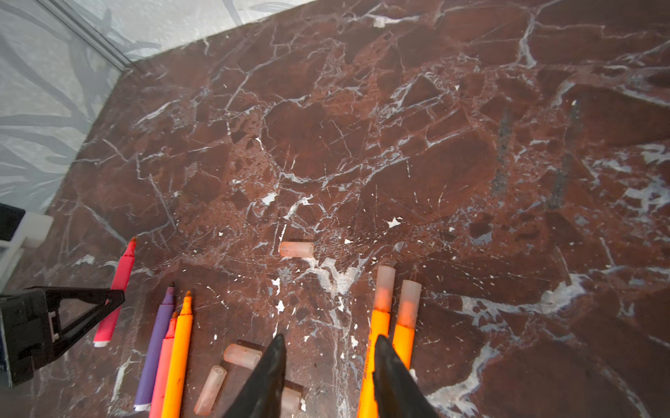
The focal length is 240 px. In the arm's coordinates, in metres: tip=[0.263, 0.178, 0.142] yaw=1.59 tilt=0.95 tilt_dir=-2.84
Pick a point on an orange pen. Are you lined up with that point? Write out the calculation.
Orange pen: pixel (380, 319)
Going straight down, the gripper lands at: (377, 334)
Error right in the image: about 0.005 m
Error up in the image: about 0.011 m
Image right, in the arm's axes = (cos(yaw), sin(yaw)) = (cos(1.59), sin(1.59)) = (-0.019, 1.000)
Image up, in the arm's axes = (-sin(yaw), cos(yaw)) = (-1.000, -0.019)
Move = error right * image right + error up * image up = 0.005 * (-0.019, 1.000) + 0.011 * (-1.000, -0.019) = (-0.011, 0.005) m
New position = tip + move = (0.263, 0.178) + (-0.011, 0.005) = (0.252, 0.183) m
Length of the move = sqrt((-0.011)^2 + 0.005^2) = 0.012 m
Lined up (within 0.02 m)? 0.012 < 0.02, so yes
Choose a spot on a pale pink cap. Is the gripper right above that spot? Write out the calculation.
Pale pink cap: pixel (385, 272)
Going straight down, the gripper lands at: (377, 334)
Error right in the image: about 0.013 m
Error up in the image: about 0.049 m
Image right, in the arm's axes = (cos(yaw), sin(yaw)) = (cos(1.59), sin(1.59)) = (-0.019, 1.000)
Image up, in the arm's axes = (-sin(yaw), cos(yaw)) = (-1.000, -0.019)
Move = error right * image right + error up * image up = 0.013 * (-0.019, 1.000) + 0.049 * (-1.000, -0.019) = (-0.049, 0.012) m
New position = tip + move = (0.263, 0.178) + (-0.049, 0.012) = (0.214, 0.190) m
Length of the move = sqrt((-0.049)^2 + 0.012^2) = 0.050 m
Lined up (within 0.02 m)? 0.050 >= 0.02, so no
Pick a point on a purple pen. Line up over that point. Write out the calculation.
Purple pen: pixel (145, 391)
Going straight down, the gripper lands at: (377, 334)
Error right in the image: about -0.249 m
Error up in the image: about -0.051 m
Image right, in the arm's axes = (cos(yaw), sin(yaw)) = (cos(1.59), sin(1.59)) = (-0.019, 1.000)
Image up, in the arm's axes = (-sin(yaw), cos(yaw)) = (-1.000, -0.019)
Move = error right * image right + error up * image up = -0.249 * (-0.019, 1.000) + (-0.051) * (-1.000, -0.019) = (0.056, -0.248) m
New position = tip + move = (0.263, 0.178) + (0.056, -0.248) = (0.319, -0.070) m
Length of the move = sqrt(0.056^2 + (-0.248)^2) = 0.254 m
Lined up to begin with (within 0.02 m)? 0.254 >= 0.02, so no
